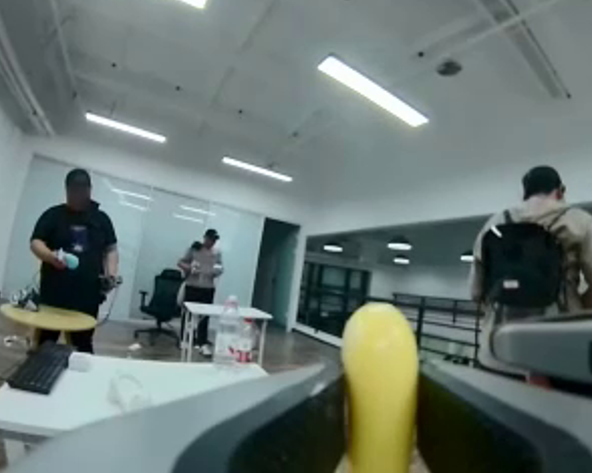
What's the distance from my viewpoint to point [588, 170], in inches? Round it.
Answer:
81 inches
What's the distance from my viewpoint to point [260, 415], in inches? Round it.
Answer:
3 inches
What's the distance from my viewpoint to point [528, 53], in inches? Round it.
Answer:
77 inches
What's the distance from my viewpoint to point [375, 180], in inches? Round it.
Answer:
190 inches
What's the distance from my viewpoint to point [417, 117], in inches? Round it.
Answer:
103 inches
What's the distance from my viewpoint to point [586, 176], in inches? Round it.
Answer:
82 inches
